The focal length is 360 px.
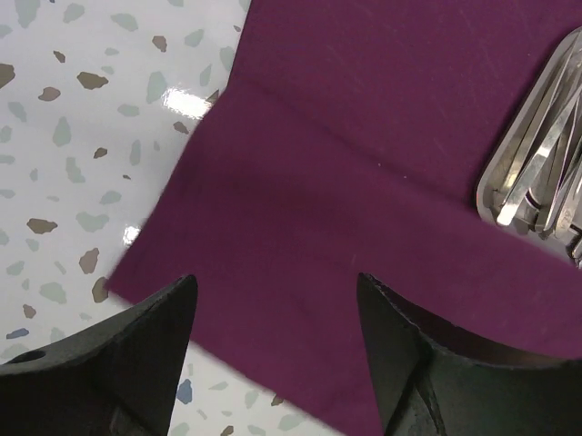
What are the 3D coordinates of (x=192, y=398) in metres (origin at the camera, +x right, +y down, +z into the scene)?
(-0.083, 0.140, 0.278)

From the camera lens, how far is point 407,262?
0.28 meters

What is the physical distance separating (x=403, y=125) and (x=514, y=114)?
8.6 centimetres

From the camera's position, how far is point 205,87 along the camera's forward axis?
9.46 inches

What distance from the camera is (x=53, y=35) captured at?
225mm

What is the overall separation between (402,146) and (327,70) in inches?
3.00

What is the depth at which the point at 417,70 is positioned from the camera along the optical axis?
25.0 cm

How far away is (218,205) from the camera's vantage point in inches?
10.02

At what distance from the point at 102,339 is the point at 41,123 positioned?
0.22m

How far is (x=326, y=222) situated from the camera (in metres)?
0.26

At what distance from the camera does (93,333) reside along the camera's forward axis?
0.09 metres

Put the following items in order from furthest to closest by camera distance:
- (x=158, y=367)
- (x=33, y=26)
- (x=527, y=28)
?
1. (x=527, y=28)
2. (x=33, y=26)
3. (x=158, y=367)

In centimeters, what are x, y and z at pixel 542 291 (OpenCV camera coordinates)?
(20.1, 5.7, 28.7)

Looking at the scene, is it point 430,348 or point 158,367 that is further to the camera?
point 158,367

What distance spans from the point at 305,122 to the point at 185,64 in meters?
0.09

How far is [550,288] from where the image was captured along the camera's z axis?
28.7 cm

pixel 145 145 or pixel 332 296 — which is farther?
pixel 332 296

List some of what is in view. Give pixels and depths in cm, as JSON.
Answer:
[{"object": "instruments", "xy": [536, 173], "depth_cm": 26.5}]
